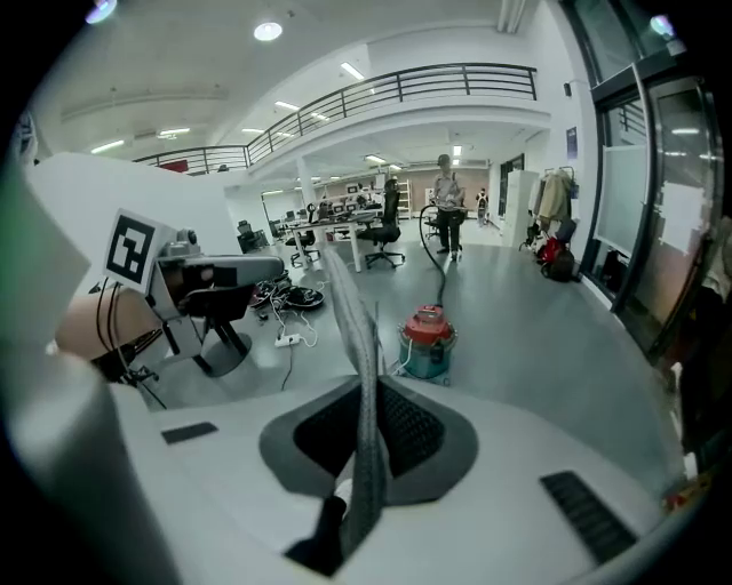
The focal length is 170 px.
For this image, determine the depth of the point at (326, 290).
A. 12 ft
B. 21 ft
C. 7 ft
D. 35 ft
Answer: C
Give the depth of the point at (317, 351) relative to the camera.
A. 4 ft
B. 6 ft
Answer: A
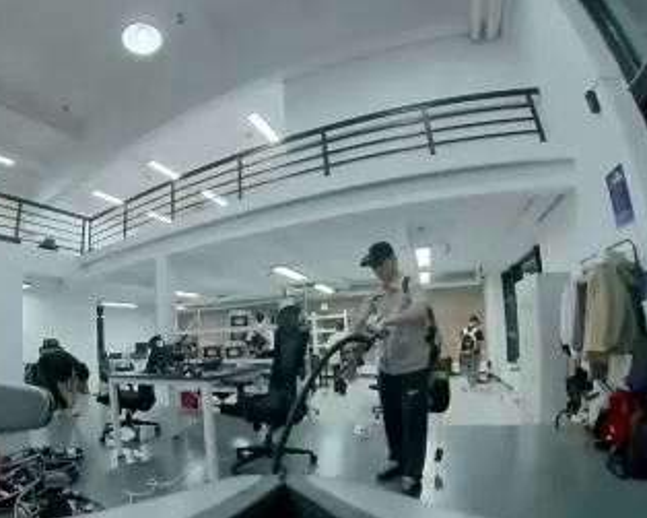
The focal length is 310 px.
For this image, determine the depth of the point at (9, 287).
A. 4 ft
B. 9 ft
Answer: B
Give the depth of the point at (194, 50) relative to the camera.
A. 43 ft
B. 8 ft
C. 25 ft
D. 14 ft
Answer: D
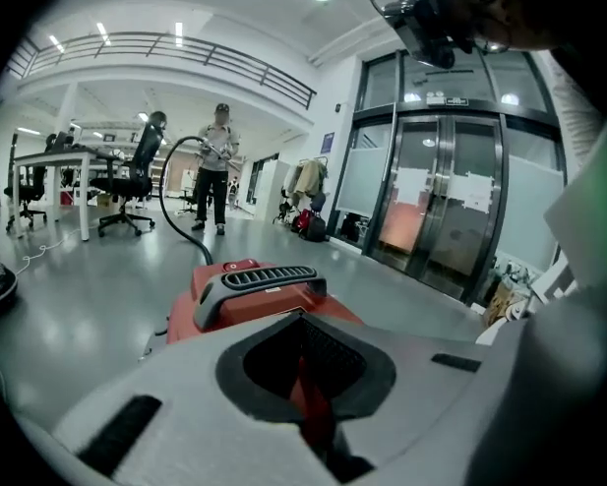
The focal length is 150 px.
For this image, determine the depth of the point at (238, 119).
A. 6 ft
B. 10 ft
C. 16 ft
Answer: B
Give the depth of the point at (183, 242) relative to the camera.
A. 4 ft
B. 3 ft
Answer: A
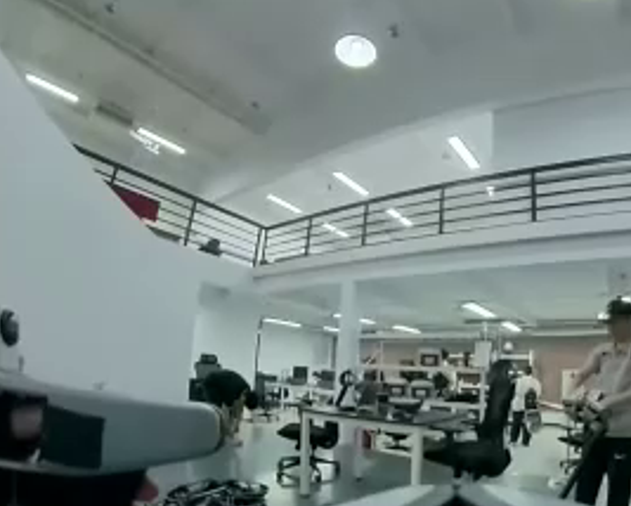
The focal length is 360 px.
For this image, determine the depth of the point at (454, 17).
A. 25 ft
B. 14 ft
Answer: B
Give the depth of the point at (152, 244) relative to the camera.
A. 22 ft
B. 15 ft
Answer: B
